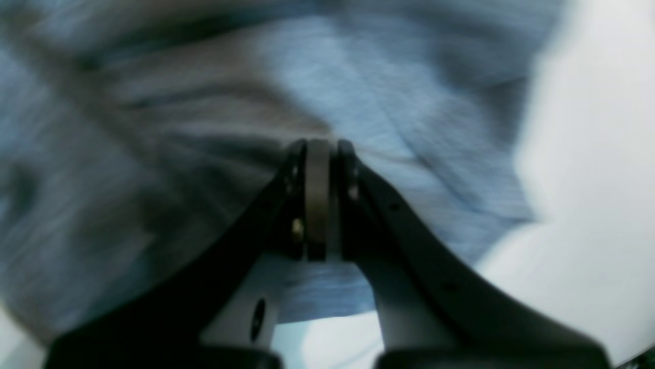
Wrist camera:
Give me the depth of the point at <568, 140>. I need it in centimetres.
17.9 cm
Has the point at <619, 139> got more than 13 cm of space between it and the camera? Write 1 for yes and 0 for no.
1
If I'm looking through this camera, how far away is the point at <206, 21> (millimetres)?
118 mm
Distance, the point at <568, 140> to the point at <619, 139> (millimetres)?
48 mm
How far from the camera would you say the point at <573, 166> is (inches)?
7.3 in
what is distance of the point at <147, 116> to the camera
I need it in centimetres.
11.2 cm
